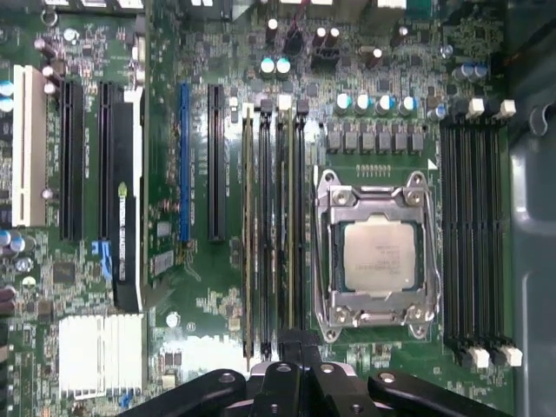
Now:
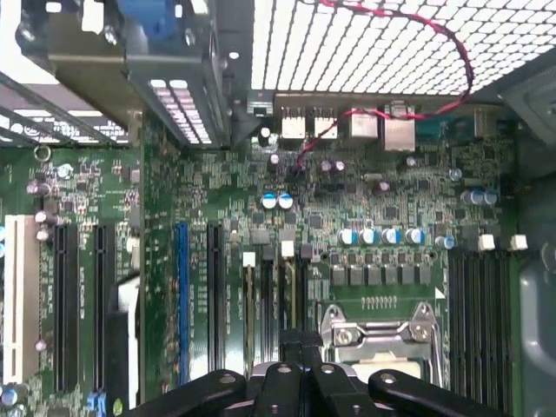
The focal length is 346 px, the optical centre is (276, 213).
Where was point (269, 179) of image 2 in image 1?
[268, 50]
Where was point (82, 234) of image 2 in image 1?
[88, 96]
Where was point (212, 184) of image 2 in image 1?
[213, 53]
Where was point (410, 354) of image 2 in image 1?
[404, 217]
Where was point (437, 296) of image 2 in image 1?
[430, 167]
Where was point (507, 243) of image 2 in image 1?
[496, 107]
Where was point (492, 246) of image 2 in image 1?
[481, 109]
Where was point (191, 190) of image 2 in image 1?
[193, 58]
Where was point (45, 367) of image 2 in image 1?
[51, 223]
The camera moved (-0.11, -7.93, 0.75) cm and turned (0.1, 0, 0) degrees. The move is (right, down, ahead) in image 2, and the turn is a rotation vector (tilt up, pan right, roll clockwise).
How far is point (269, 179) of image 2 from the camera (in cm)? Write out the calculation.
In image 1: (268, 50)
Lens distortion: small
Corrected for the turn = (268, 50) rotated by (-0.1, 0, 0) degrees = (268, 51)
Parallax in y = 51 - 179 = -128 px
Pixels from centre = 51 - 213 = -162 px
Depth = (focal length * move down - pixels from centre * move ahead) / parallax = (346 * (-7.93) - (-162) * 0.75) / (-128) = (-2743.78 - (-121.5)) / (-128) = -2622.28 / (-128) = 20.5 cm
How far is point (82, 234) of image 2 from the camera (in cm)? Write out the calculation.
In image 1: (88, 96)
Lens distortion: small
Corrected for the turn = (88, 96) rotated by (-0.1, 0, 0) degrees = (88, 97)
Parallax in y = 97 - 234 = -137 px
Pixels from centre = 97 - 213 = -116 px
Depth = (focal length * move down - pixels from centre * move ahead) / parallax = (346 * (-7.93) - (-116) * 0.75) / (-137) = (-2743.78 - (-87)) / (-137) = -2656.78 / (-137) = 19.4 cm
